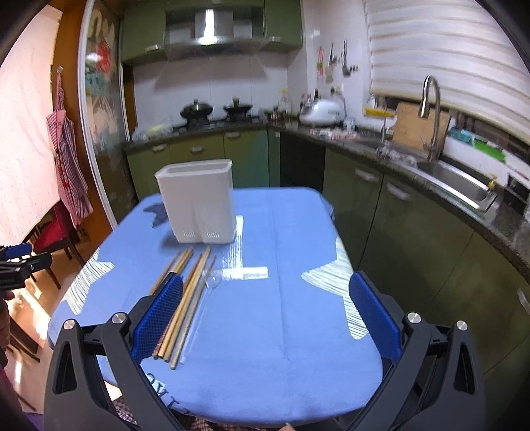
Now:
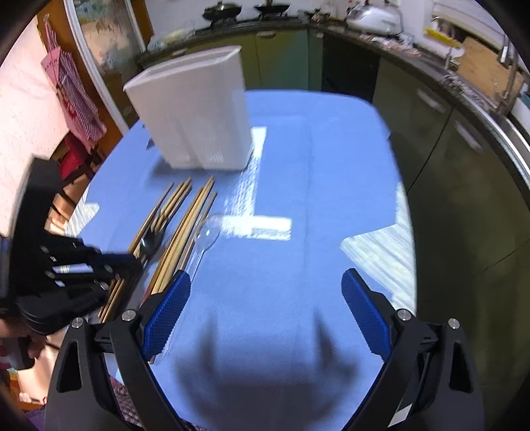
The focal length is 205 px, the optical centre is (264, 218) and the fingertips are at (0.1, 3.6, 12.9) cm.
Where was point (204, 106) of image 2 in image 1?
[211, 199]
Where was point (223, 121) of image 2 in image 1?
[222, 209]
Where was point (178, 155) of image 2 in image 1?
[186, 232]
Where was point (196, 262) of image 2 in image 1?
[208, 295]
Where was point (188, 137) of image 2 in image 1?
[196, 219]
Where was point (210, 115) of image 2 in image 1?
[214, 205]
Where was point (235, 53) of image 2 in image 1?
[230, 165]
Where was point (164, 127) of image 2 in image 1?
[180, 211]
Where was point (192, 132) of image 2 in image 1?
[200, 216]
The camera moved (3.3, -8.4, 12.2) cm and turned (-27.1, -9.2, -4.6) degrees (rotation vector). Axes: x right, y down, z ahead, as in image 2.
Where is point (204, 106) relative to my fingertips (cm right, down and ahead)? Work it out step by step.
Match in image 1: (211, 199)
Lens distortion: too large to triangulate
Depth by eye ≈ 18.6 cm
Right of the camera ≈ -6.3 cm
Down from the camera ≈ -11.9 cm
Offset = (right, down, depth) - fingertips = (-6.3, -11.9, 18.6) - (0.1, 3.6, 12.9) = (-6.4, -15.5, 5.7) cm
Between the fingers? no
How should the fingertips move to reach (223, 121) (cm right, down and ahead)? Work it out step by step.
Match in image 1: (222, 209)
Lens distortion: too large to triangulate
Depth by eye ≈ 20.3 cm
Right of the camera ≈ -4.5 cm
Down from the camera ≈ -10.7 cm
Offset = (right, down, depth) - fingertips = (-4.5, -10.7, 20.3) - (0.1, 3.6, 12.9) = (-4.6, -14.3, 7.4) cm
Between the fingers? no
